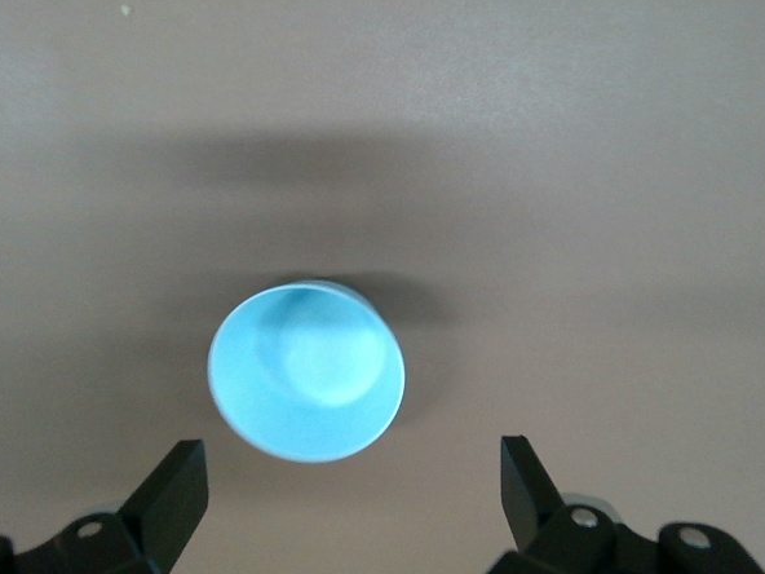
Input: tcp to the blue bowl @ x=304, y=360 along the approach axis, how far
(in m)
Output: approx. 0.186 m
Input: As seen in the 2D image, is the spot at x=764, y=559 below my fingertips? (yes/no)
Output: yes
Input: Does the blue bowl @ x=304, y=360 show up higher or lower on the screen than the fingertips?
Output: higher
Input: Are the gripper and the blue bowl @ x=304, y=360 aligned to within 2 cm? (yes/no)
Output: no
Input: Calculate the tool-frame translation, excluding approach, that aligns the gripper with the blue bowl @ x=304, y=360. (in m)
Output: 0.046 m left / 0.028 m down
